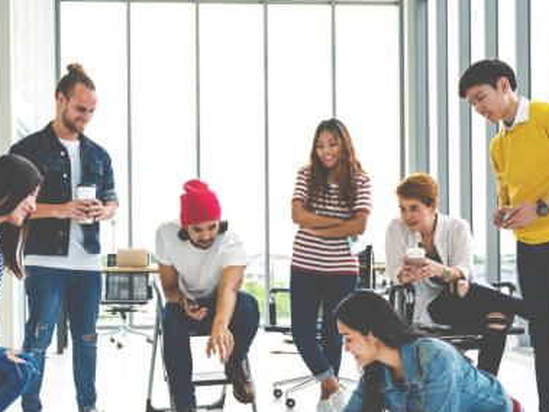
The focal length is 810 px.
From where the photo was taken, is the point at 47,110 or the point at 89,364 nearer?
the point at 89,364

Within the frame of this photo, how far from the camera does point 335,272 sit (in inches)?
137

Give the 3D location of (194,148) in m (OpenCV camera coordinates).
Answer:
(-0.84, -0.60, 8.49)

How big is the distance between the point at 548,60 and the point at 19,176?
15.5ft

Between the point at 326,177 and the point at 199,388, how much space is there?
1805mm

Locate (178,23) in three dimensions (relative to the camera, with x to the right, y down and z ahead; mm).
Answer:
(-1031, -1958, 8708)

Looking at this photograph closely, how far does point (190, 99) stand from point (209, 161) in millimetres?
701

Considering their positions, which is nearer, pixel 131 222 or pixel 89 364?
pixel 89 364

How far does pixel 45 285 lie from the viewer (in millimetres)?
3154

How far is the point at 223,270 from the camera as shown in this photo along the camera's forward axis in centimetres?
331

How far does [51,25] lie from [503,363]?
5.51m

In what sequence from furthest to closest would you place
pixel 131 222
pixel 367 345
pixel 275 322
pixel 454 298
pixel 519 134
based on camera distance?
pixel 131 222 → pixel 275 322 → pixel 454 298 → pixel 519 134 → pixel 367 345

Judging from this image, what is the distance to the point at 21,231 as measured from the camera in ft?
8.17

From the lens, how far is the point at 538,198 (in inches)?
116

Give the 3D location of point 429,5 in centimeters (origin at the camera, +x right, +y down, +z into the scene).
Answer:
(167, -217, 883)

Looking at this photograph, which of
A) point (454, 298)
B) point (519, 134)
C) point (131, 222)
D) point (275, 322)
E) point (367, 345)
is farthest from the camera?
point (131, 222)

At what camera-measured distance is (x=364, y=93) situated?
9.00 m

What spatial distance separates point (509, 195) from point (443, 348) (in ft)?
3.43

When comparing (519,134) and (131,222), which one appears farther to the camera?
(131,222)

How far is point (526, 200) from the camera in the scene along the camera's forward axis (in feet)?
9.73

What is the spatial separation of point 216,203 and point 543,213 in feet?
4.09

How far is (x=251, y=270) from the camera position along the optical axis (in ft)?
28.2

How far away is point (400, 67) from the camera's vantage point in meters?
9.17
